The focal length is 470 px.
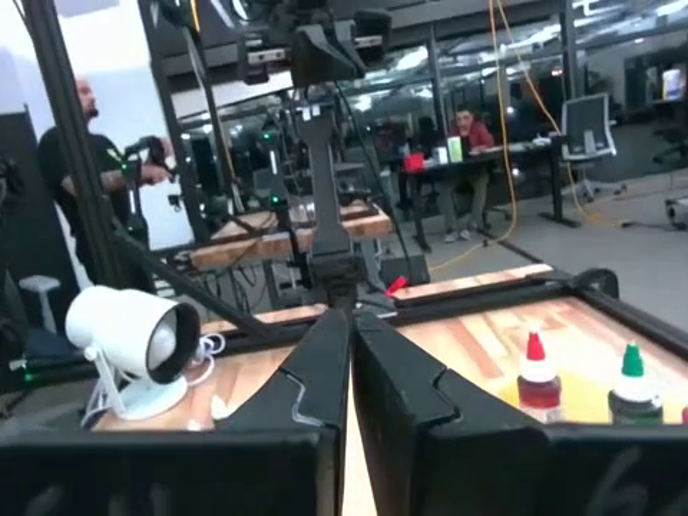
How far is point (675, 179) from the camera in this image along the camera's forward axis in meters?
5.31

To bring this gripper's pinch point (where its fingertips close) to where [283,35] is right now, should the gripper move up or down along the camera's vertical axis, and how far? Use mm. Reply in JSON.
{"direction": "up", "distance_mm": 257}

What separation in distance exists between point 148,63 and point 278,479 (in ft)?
13.23

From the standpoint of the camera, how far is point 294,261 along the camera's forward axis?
1769mm

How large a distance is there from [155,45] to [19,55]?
995 millimetres

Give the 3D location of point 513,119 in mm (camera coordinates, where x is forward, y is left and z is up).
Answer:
(4876, -1727, 1415)

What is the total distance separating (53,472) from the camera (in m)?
0.03

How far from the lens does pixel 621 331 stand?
24.87 inches

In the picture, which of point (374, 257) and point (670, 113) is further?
point (670, 113)

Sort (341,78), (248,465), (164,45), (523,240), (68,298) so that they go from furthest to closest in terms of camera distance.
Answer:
1. (523,240)
2. (164,45)
3. (68,298)
4. (341,78)
5. (248,465)

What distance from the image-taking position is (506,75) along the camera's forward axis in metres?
4.77

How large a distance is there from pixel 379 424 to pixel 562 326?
67.2 centimetres

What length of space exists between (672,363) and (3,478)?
0.65 metres

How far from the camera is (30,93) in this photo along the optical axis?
9.234ft

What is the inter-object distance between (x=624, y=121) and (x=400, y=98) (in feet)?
7.62

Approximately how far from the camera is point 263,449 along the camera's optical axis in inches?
1.37

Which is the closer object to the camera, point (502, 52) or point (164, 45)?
point (164, 45)

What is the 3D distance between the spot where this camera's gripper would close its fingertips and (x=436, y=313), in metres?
0.69

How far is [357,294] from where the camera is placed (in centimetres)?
78.6

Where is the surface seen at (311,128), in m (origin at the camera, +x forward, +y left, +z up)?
(0.797, 0.056, 0.222)

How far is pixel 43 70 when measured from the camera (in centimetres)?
66.0

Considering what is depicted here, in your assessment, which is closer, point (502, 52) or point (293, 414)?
point (293, 414)

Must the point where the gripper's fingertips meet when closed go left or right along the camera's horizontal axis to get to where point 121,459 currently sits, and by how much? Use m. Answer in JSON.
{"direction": "left", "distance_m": 0.019}

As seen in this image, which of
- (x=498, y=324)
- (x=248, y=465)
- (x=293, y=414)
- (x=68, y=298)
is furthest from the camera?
(x=68, y=298)

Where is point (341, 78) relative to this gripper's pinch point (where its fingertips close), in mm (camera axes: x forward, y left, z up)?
(370, 6, 203)

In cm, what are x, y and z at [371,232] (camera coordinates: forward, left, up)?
(180.1, -10.4, 9.7)

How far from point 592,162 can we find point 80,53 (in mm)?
5063
